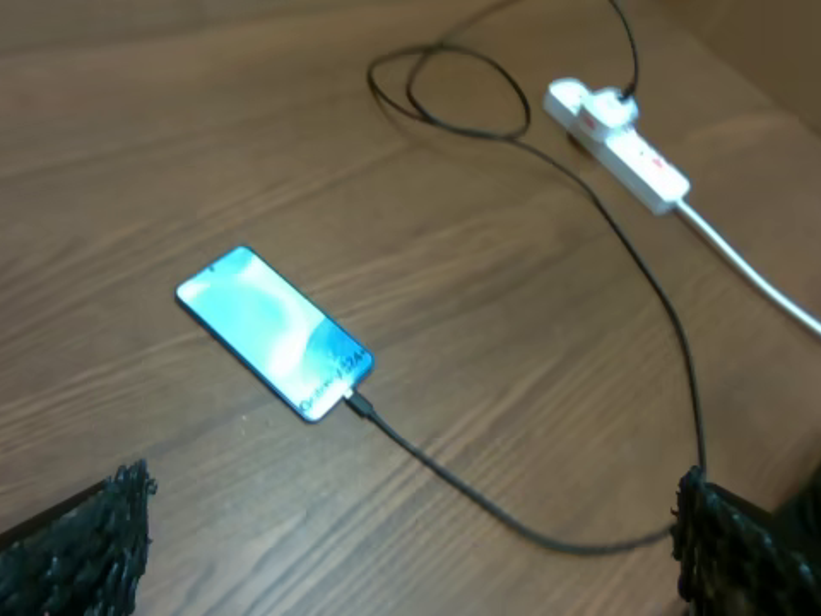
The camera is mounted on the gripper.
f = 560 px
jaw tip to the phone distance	35.8 centimeters
